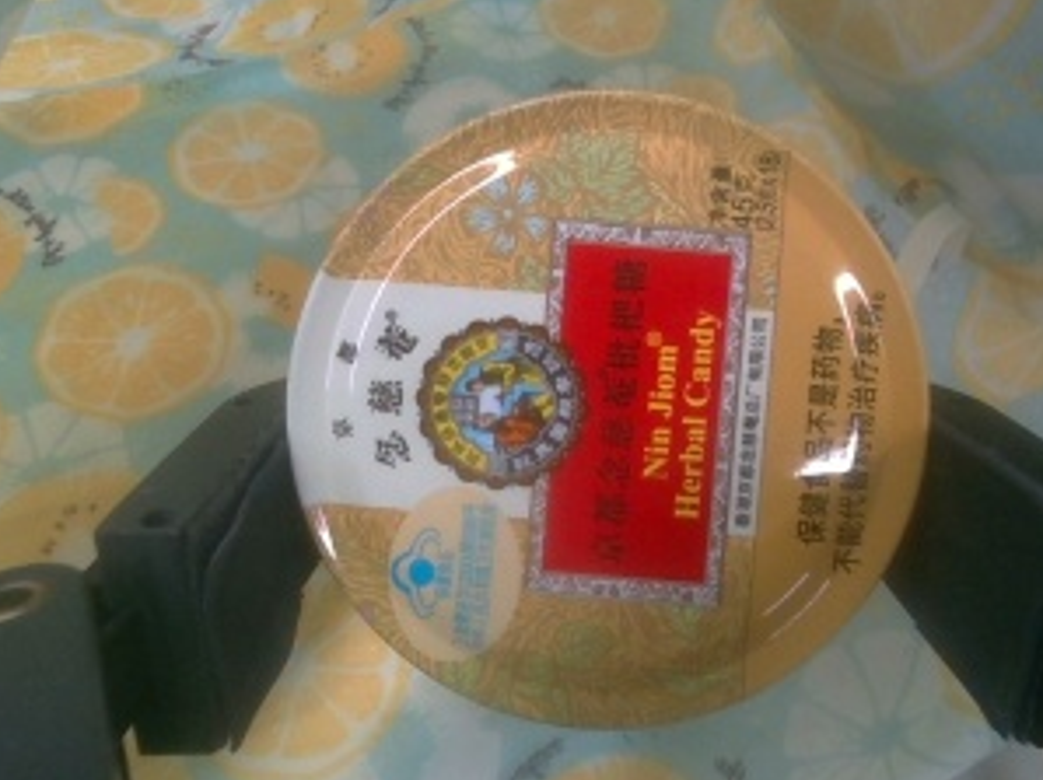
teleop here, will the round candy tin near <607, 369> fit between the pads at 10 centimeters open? Yes.
